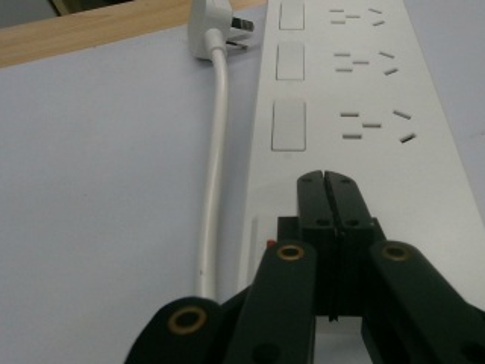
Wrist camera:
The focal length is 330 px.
If the picture were reflected across its vertical centre line, is the plug then to the left or right of the white power strip?
1: right 2: left
Answer: 1
If a detector's box slid from the white power strip onto the plug by mistake, did it slide left or right?
1: left 2: right
Answer: 1
Discarding the one that sits lower in the picture, which of the plug or the switch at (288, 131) is kept?
1: the plug 2: the switch
Answer: 1
